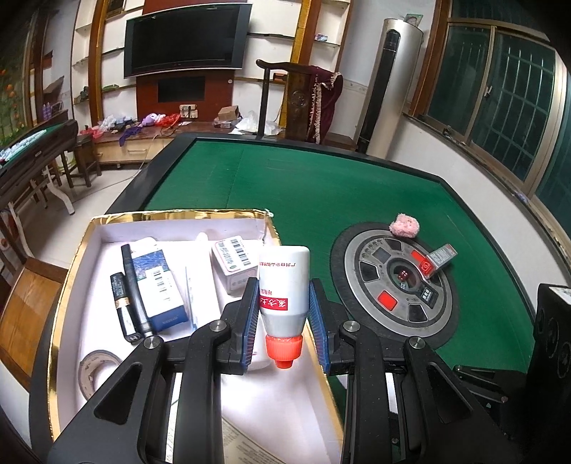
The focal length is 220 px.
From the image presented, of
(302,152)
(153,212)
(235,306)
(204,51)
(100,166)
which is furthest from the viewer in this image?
(100,166)

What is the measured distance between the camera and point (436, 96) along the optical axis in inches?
50.58

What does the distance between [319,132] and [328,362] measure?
1.225 meters

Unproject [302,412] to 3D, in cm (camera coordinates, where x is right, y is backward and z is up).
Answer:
(1.7, -14.0, -15.0)

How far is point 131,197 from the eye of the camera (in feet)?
0.981

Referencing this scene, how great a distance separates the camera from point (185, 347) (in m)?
0.070

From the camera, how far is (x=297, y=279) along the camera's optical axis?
0.104 meters

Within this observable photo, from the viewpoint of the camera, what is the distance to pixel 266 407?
14.0 cm

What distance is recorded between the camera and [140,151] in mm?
1633

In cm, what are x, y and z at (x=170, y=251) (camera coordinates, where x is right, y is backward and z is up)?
(-13.4, -23.8, -2.1)

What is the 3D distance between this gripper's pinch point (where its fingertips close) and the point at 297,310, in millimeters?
27

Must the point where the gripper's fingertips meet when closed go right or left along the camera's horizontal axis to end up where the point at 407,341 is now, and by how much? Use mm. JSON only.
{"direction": "right", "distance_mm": 47}

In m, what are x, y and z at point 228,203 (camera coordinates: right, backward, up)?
(-0.084, -0.334, 0.046)

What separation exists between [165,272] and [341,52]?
2.111m

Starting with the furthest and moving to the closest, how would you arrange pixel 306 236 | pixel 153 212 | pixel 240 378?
pixel 306 236
pixel 153 212
pixel 240 378

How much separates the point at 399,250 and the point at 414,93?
1989 mm

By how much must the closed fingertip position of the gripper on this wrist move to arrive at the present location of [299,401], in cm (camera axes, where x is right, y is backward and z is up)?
(1.4, -1.7, -10.8)

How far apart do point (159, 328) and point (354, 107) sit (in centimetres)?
227.1

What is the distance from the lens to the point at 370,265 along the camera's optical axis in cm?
28.4

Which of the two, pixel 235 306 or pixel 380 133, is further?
pixel 380 133

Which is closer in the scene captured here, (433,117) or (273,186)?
(273,186)

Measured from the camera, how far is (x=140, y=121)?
178.3 centimetres

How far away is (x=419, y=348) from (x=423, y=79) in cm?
220.8

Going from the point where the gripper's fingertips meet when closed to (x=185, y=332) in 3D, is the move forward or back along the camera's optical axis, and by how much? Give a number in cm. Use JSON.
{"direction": "forward", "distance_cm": 4.4}

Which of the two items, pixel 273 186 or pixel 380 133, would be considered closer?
pixel 273 186

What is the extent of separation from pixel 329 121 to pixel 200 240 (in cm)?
111.5

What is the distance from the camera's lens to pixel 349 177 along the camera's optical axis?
0.480 metres
